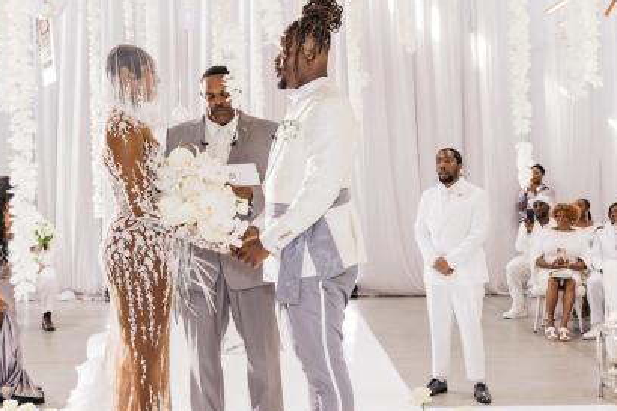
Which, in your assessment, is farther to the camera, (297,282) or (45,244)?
(45,244)

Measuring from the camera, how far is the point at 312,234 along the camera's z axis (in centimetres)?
309

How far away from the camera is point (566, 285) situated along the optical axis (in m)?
8.37

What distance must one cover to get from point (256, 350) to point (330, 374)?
0.97 meters

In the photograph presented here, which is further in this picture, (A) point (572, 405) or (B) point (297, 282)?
(A) point (572, 405)

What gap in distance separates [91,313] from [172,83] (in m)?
2.96

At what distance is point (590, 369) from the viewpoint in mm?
6805

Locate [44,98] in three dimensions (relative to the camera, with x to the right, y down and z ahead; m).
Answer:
(-3.24, -1.31, 11.11)

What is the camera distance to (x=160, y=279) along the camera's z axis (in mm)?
2863

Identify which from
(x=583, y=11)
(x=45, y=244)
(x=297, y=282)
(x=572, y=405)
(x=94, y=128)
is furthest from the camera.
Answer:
(x=45, y=244)

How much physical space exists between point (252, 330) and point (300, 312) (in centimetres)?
94

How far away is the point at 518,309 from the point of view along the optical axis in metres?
9.51

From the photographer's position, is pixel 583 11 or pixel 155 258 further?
pixel 155 258

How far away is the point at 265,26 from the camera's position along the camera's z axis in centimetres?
183

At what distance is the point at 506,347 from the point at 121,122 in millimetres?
5628

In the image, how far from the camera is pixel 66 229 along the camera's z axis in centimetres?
1111

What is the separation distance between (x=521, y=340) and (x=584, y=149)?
14.5ft

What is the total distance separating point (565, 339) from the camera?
809 centimetres

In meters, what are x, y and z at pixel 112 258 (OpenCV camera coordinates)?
(-0.61, 0.16, 2.83)

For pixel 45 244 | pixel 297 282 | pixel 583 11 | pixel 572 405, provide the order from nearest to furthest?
pixel 583 11, pixel 297 282, pixel 572 405, pixel 45 244

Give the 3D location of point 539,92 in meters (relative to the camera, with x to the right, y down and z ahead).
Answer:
(2.83, -1.40, 11.54)

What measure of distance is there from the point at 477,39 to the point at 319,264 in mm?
9023

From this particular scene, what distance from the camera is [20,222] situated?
1602 millimetres
